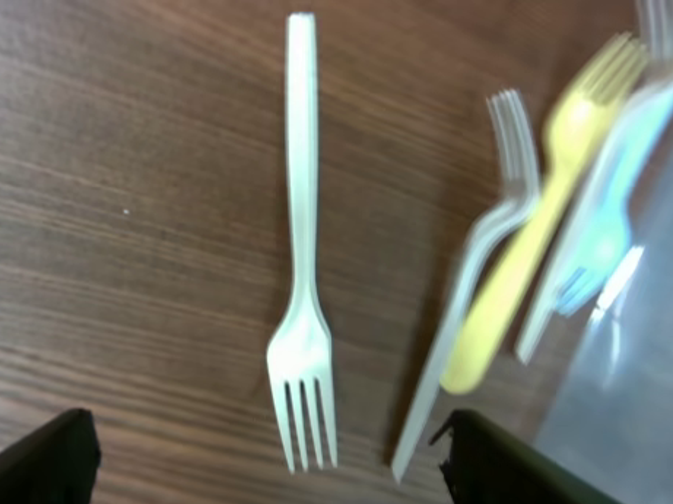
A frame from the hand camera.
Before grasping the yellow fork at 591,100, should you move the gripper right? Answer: Yep.
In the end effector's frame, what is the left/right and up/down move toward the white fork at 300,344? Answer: Right 1.0 centimetres and down 3.9 centimetres.
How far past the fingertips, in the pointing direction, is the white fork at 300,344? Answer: 8.4 centimetres.
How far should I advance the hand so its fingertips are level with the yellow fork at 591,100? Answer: 13.7 centimetres.
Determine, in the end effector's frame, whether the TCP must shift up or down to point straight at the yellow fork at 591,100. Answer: Up.
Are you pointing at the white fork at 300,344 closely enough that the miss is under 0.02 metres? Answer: Nope.
